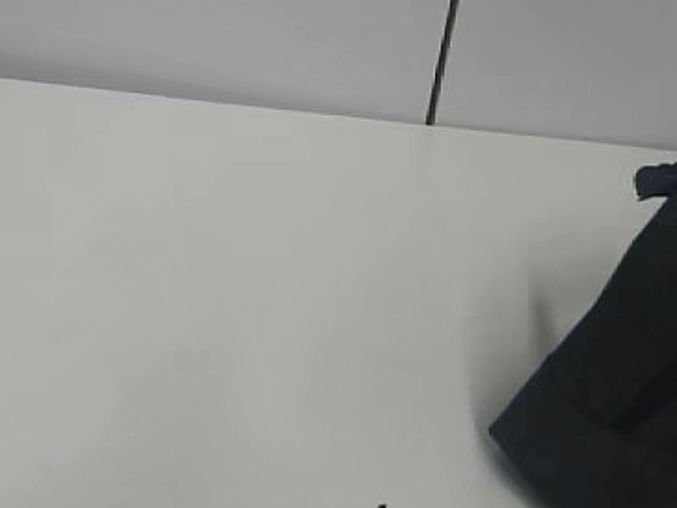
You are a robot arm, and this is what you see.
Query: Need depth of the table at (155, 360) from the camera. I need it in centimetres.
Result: Around 46.9 centimetres.
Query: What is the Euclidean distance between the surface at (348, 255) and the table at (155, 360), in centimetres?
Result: Around 13.7 centimetres.
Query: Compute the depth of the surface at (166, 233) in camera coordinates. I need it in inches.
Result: Around 21.2 inches.
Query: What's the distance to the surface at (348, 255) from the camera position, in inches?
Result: Around 21.4 inches.
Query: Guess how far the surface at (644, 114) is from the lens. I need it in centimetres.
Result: Around 68.7 centimetres.
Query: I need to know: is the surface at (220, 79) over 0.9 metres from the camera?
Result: No.
